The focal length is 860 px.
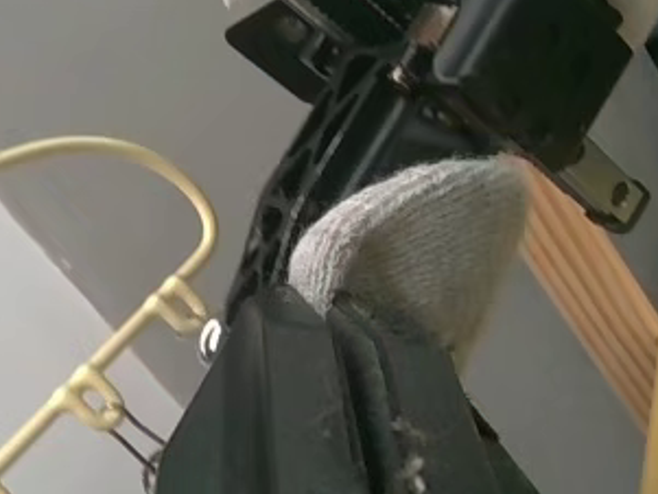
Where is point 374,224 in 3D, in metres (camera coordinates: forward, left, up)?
(0.108, -0.005, 0.003)

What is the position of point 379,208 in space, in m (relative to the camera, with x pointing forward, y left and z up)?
(0.109, -0.006, 0.005)

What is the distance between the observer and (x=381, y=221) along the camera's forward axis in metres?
0.108

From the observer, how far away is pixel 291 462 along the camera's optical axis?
0.217 feet

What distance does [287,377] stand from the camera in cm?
7.4

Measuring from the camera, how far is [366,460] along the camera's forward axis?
70mm

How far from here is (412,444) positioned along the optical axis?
7.0 centimetres

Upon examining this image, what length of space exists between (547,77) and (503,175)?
0.167 feet

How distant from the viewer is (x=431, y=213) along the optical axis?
4.47 inches

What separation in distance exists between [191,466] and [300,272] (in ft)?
0.123

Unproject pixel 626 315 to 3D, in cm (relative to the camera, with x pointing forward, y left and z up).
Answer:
(55.2, -18.2, -4.3)

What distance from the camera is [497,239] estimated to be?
122mm

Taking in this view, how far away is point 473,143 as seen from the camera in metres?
0.160

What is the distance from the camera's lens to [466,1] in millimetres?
156
